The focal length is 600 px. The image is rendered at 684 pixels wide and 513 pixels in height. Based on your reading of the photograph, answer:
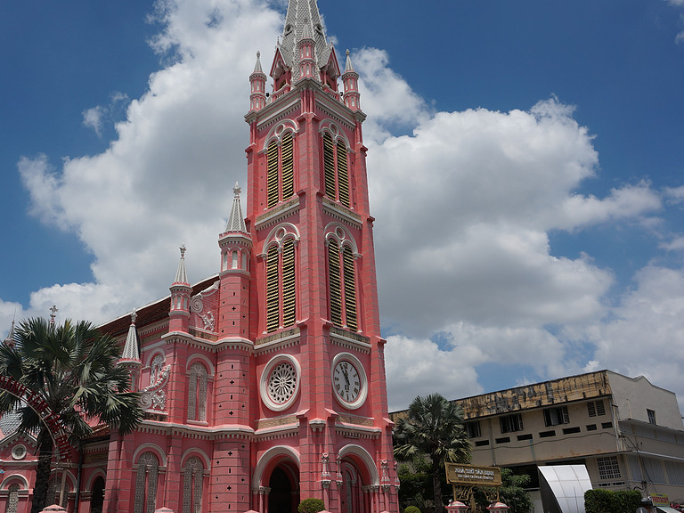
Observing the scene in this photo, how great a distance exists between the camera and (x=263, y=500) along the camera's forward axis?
29489 millimetres

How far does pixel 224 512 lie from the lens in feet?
92.7

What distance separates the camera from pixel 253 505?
29.4m

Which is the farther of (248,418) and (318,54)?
(318,54)

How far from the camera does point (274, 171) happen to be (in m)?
36.7

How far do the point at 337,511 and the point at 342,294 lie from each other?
11.2 metres

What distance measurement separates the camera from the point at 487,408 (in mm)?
51858

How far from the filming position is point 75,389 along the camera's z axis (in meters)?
23.2

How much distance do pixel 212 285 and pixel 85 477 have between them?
40.5 ft

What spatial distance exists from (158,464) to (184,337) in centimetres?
619

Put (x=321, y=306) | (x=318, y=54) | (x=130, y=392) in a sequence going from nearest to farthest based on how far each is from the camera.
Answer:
(x=130, y=392) → (x=321, y=306) → (x=318, y=54)

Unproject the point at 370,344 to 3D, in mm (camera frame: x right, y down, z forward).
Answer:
(1509, 4875, 33698)

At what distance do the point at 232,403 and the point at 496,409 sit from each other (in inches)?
1108

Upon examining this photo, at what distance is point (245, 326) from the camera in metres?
33.0

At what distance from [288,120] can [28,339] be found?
20292 mm

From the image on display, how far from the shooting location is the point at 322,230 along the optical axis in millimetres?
33221

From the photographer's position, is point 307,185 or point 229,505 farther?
point 307,185

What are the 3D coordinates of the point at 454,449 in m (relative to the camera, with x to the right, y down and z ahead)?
(6.59, 11.40, 36.28)

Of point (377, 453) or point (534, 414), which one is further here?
point (534, 414)

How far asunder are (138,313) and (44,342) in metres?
18.7

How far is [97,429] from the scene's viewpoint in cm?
3127

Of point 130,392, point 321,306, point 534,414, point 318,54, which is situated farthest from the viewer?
point 534,414

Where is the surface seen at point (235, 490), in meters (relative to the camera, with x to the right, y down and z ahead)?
(-5.13, 11.20, 28.61)
